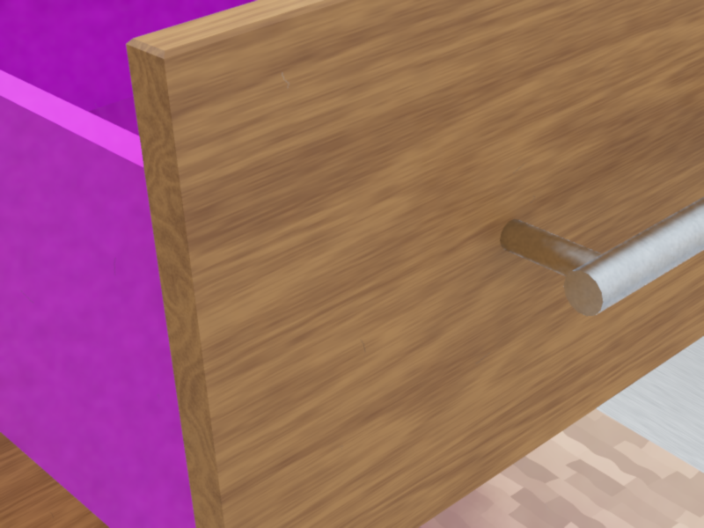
Input: Please compare the spot at (10, 480) and the spot at (376, 170) and say which is nearer to the camera.
A. the spot at (376, 170)
B. the spot at (10, 480)
Output: A
Input: Find the depth of the spot at (586, 118).
A. 20.6 inches
B. 12.1 inches
C. 7.1 inches
Output: B
Input: Please report the distance between the lens and the spot at (207, 222).
A. 89.2 inches
B. 9.3 inches
C. 41.9 inches
D. 19.7 inches
Output: B
Input: From the camera, how far is the spot at (5, 75)?
A. 6.0 inches
B. 3.1 inches
C. 11.4 inches
D. 21.7 inches
Output: C
Input: I need to know which of the spot at (88, 8) and the spot at (678, 261) is farther from the camera.
A. the spot at (88, 8)
B. the spot at (678, 261)
Output: A
Input: Measure the spot at (586, 118) to the spot at (376, 170), straight line.
A. 2.8 inches
B. 1.4 inches
Output: A
